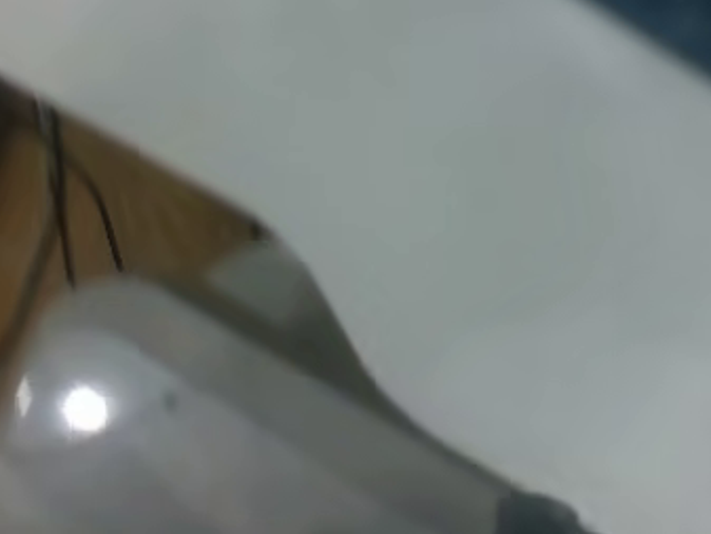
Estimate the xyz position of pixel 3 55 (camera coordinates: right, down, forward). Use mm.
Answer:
(-85, -51, 315)

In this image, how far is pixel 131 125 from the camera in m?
0.304

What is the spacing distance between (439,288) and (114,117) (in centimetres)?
8.9

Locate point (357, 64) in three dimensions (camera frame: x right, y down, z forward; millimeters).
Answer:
(0, -44, 280)

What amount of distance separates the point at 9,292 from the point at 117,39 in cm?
105.1

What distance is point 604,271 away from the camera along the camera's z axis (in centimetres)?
26.5

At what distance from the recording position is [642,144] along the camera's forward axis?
0.258m

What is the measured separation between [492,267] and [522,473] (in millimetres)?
46

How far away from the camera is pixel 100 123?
0.307 meters

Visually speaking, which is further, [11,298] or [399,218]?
[11,298]

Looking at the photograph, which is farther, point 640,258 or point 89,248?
point 89,248

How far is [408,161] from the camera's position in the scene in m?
0.278

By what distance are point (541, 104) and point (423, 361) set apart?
0.205ft

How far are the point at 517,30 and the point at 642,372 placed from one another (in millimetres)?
76

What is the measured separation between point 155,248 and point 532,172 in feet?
3.218

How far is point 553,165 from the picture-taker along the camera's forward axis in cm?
26.6

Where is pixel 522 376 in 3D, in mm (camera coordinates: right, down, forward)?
(36, 24, 275)

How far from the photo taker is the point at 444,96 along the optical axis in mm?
273

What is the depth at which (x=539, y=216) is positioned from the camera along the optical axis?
0.268 metres

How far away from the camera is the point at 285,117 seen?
28.8cm
